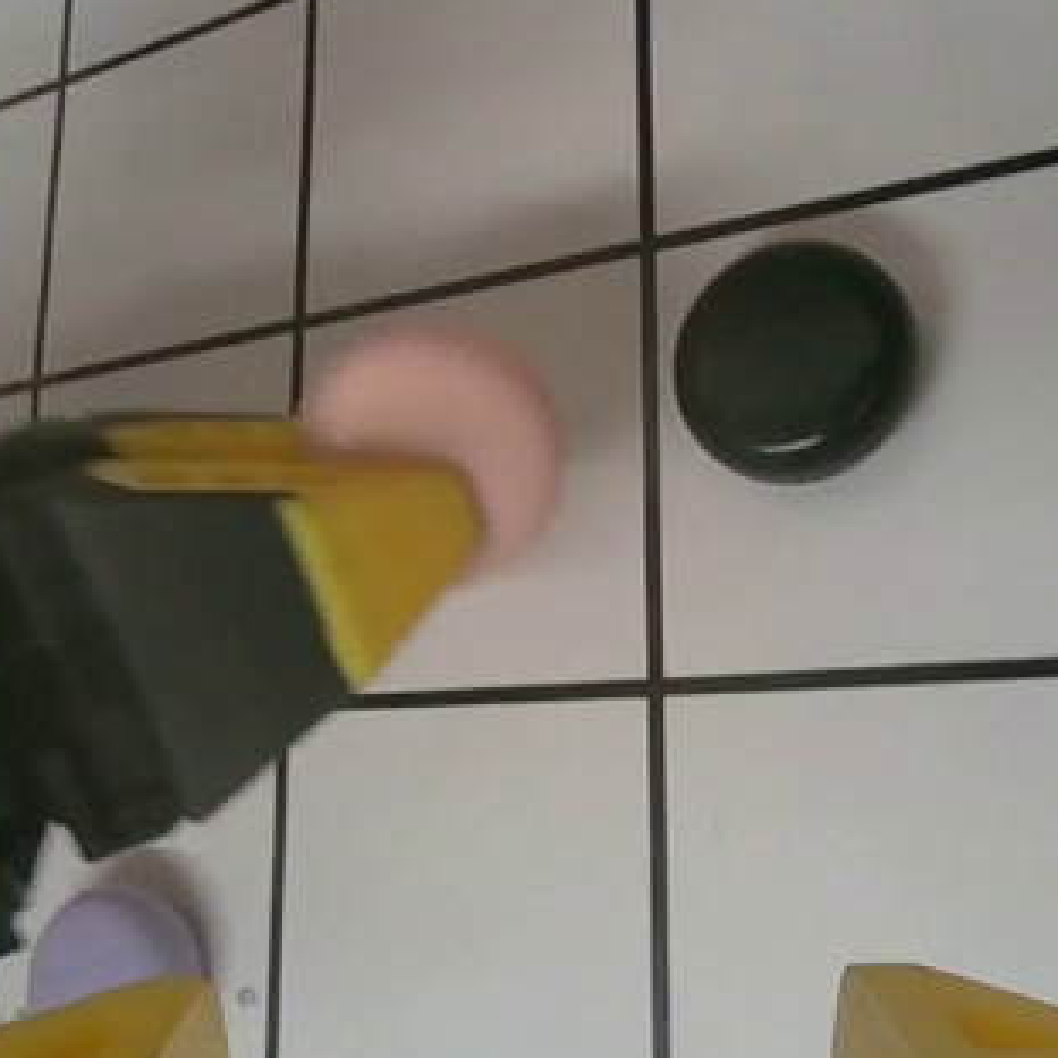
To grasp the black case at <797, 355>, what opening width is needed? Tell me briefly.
Measured across, the black case at <797, 355> comes to 4.8 centimetres.
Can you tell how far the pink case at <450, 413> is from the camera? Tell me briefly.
The pink case at <450, 413> has a depth from the camera of 23.8 centimetres.
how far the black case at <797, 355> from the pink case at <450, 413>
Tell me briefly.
Between the black case at <797, 355> and the pink case at <450, 413>, the distance is 7.2 centimetres.
